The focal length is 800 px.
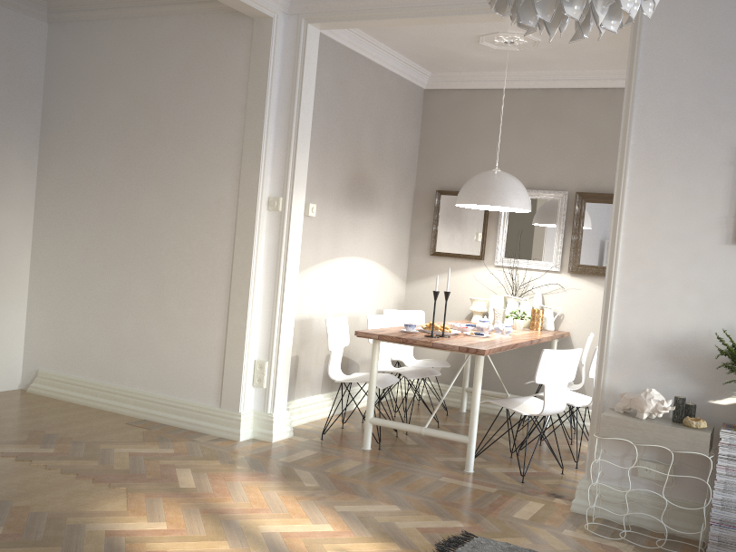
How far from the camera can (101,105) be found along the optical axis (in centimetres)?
560

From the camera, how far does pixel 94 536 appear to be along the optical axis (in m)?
3.27

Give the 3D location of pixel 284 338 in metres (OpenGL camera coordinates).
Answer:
(-0.53, -0.40, -5.09)

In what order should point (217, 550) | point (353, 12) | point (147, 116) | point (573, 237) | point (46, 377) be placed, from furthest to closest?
1. point (573, 237)
2. point (46, 377)
3. point (147, 116)
4. point (353, 12)
5. point (217, 550)

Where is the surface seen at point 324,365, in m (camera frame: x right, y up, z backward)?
(-0.31, -0.66, -5.89)

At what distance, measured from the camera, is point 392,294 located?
6.77m

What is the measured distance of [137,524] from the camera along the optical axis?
3437 mm

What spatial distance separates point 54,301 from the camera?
228 inches

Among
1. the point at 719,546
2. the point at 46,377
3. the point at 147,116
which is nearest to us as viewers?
the point at 719,546

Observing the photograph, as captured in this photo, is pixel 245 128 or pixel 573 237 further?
pixel 573 237

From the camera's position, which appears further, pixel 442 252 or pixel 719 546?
pixel 442 252

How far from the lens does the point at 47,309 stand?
5.82 metres

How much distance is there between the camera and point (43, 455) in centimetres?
432

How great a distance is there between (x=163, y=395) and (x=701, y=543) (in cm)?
333

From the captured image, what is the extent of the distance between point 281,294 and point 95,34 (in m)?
2.32

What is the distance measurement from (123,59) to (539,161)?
3.24 m

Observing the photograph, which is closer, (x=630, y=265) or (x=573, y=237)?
(x=630, y=265)

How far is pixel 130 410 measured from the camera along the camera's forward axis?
5389mm

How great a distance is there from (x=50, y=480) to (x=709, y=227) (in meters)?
3.43

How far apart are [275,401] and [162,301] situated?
3.36 feet

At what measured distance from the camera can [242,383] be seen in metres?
5.02

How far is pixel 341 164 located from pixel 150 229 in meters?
1.42

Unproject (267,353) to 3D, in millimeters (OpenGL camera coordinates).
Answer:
(-632, -493, -5085)
